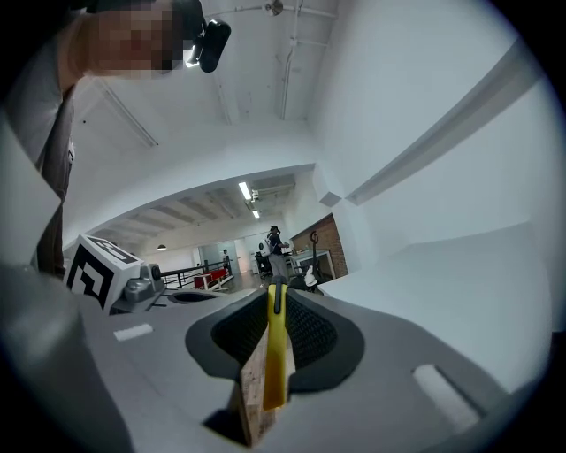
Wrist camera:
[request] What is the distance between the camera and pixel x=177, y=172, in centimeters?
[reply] About 164.0 cm.
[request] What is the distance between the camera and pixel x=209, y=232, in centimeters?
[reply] About 533.2 cm.
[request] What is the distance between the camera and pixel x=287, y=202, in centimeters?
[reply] About 532.9 cm.
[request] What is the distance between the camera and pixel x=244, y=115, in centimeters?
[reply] About 184.7 cm.
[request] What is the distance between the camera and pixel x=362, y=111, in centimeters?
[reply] About 90.6 cm.
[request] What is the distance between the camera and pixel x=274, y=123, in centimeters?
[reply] About 191.4 cm.
